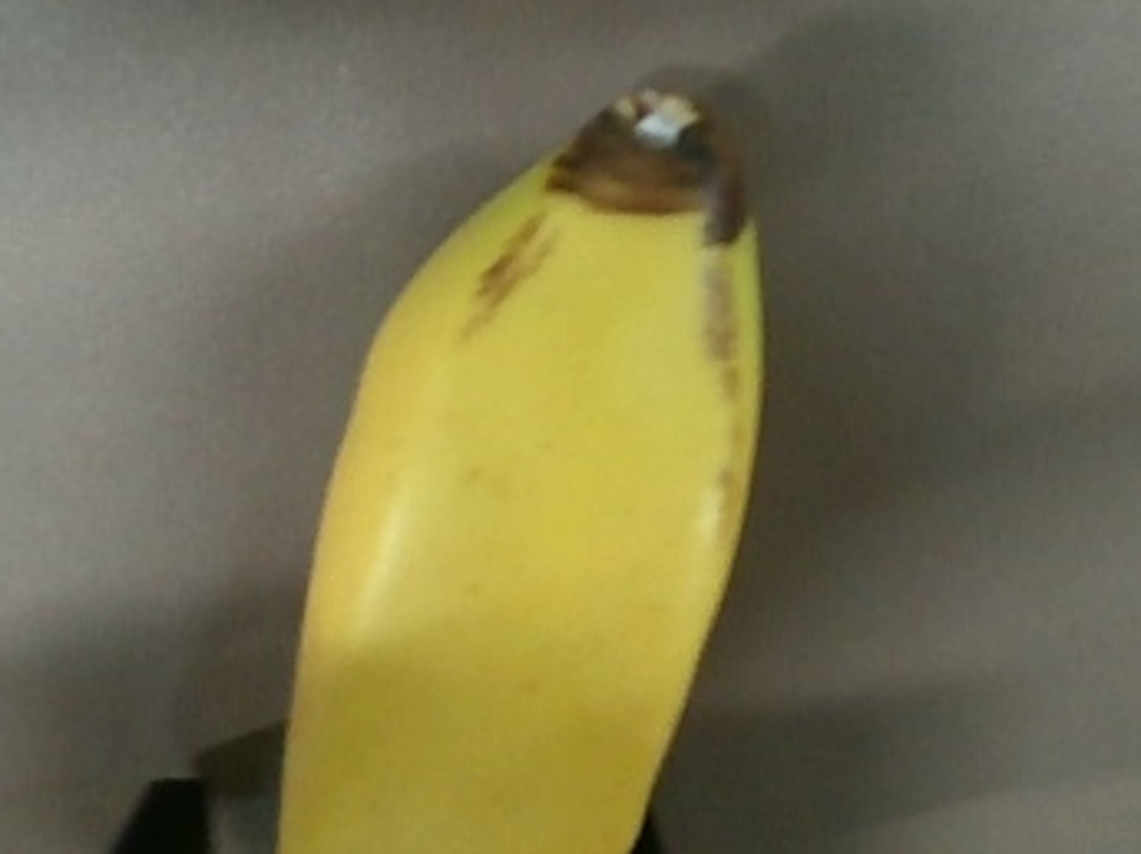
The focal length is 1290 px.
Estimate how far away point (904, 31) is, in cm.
11.4
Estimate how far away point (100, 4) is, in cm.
11.5
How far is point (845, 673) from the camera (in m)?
0.14
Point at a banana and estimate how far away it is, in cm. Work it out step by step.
Position in the image: (544, 465)
Edges: (313, 574), (692, 669)
Size in the image = sqrt((692 - 313)^2 + (669 - 574)^2) = 391 px
Real size ≈ 3.3 cm
Depth = focal length * real size / size in the image = 1290 * 3.3 / 391 = 10.9 cm
